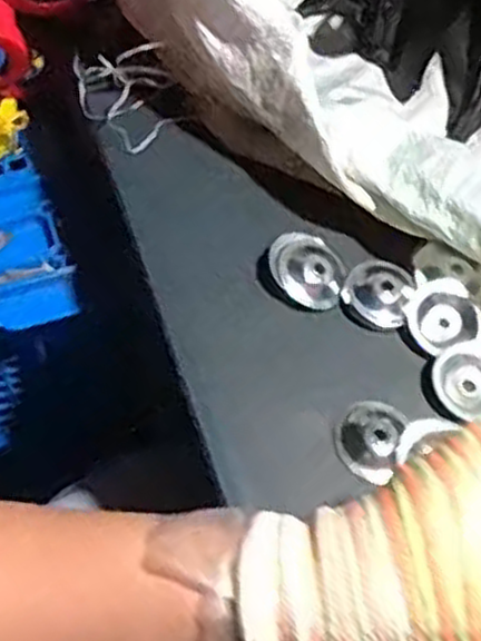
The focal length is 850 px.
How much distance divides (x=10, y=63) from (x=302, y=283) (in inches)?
8.07

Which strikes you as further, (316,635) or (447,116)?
(447,116)

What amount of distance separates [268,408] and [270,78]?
0.494 ft

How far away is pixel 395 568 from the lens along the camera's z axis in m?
0.248

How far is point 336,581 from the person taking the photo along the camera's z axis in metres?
0.253

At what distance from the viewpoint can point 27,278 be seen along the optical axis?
18.50 inches

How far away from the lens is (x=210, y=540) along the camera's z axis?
0.903ft

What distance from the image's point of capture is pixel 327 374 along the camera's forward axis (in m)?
0.371

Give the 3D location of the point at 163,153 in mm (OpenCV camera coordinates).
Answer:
(-40, -87, 429)

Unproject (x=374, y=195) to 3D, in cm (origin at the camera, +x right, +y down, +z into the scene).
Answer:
(6.1, -5.8, 38.9)

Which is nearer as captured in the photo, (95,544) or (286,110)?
(95,544)

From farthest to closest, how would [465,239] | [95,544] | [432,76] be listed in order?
1. [432,76]
2. [465,239]
3. [95,544]

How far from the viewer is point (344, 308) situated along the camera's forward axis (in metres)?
0.389

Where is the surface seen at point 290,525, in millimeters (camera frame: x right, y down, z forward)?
(15, 63, 276)

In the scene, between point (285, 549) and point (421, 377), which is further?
point (421, 377)

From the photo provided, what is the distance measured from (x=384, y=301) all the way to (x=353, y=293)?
0.014m

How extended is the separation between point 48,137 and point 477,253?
12.65 inches

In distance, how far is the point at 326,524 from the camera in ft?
0.888

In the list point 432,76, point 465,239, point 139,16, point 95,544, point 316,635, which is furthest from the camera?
point 432,76

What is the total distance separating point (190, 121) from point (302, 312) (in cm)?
12.3

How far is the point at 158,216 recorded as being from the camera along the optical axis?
41.2 cm

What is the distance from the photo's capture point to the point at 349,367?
371 mm

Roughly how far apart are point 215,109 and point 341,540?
247mm
